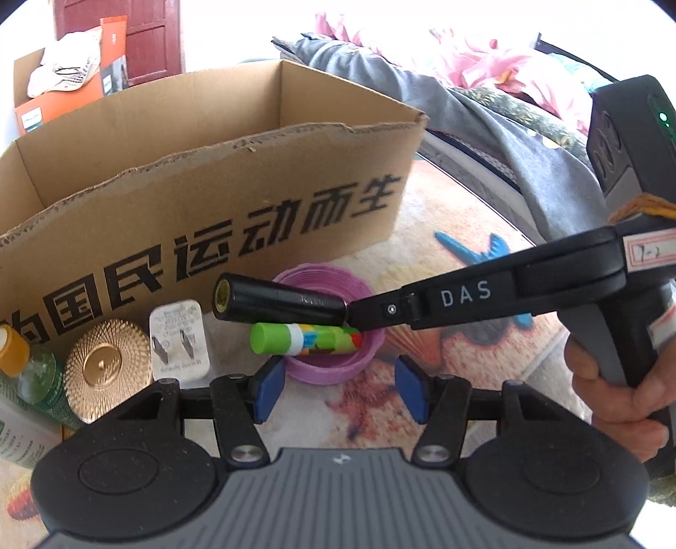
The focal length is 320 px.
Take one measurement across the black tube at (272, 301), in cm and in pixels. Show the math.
True size ≈ 7.2 cm
Endpoints: (212, 295), (346, 310)
Size in the image = √((346 − 212)² + (310 − 295)²) = 135 px
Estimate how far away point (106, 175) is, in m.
0.25
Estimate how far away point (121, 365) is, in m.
0.12
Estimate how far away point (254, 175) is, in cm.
14.2
